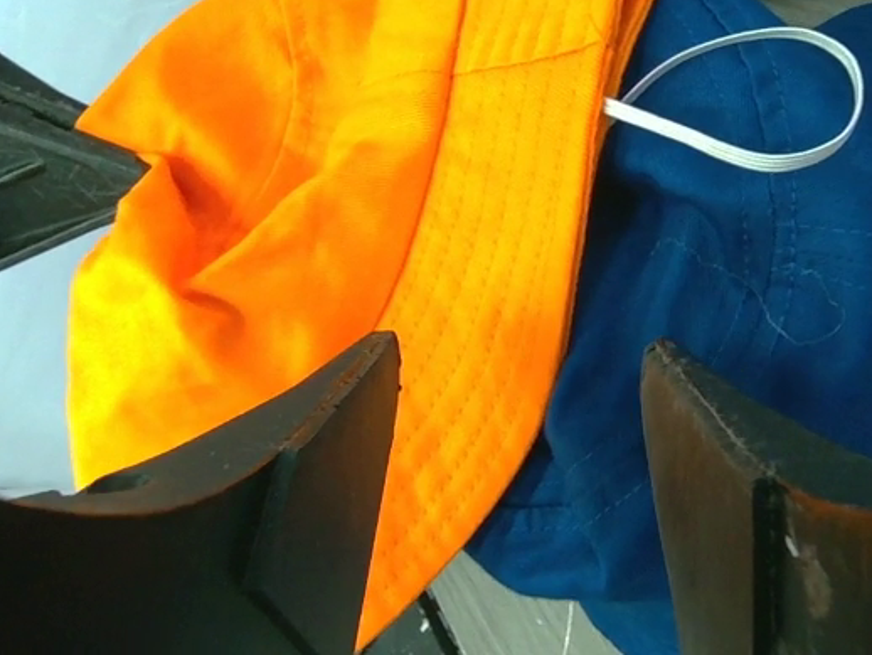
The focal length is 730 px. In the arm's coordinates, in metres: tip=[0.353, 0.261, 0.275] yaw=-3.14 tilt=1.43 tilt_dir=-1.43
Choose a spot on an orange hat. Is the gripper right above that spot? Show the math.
Orange hat: pixel (357, 117)
Spot straight below the gripper: (572, 369)
Gap right in the image ≈ -0.043 m
Gap up in the image ≈ 0.073 m
Image right, in the arm's axes = (cos(yaw), sin(yaw)) = (cos(-3.14), sin(-3.14)) = (-1.000, -0.002)
Image up, in the arm's axes = (-sin(yaw), cos(yaw)) = (0.002, -1.000)
Move = gap right × image right + gap up × image up = -0.043 × (-1.000, -0.002) + 0.073 × (0.002, -1.000) = (0.043, -0.073) m
New position = tip + move = (0.353, 0.261) + (0.043, -0.073) = (0.396, 0.188) m
Distance to move = √(0.043² + (-0.073)²) = 0.085 m
Lined up (within 0.02 m)? 0.085 ≥ 0.02, so no
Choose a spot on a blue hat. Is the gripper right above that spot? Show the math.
Blue hat: pixel (768, 280)
Spot straight below the gripper: (572, 369)
Gap right in the image ≈ 0.040 m
Gap up in the image ≈ 0.013 m
Image right, in the arm's axes = (cos(yaw), sin(yaw)) = (cos(-3.14), sin(-3.14)) = (-1.000, -0.002)
Image up, in the arm's axes = (-sin(yaw), cos(yaw)) = (0.002, -1.000)
Move = gap right × image right + gap up × image up = 0.040 × (-1.000, -0.002) + 0.013 × (0.002, -1.000) = (-0.040, -0.013) m
New position = tip + move = (0.353, 0.261) + (-0.040, -0.013) = (0.313, 0.248) m
Distance to move = √((-0.040)² + (-0.013)²) = 0.042 m
Lined up (within 0.02 m)? 0.042 ≥ 0.02, so no
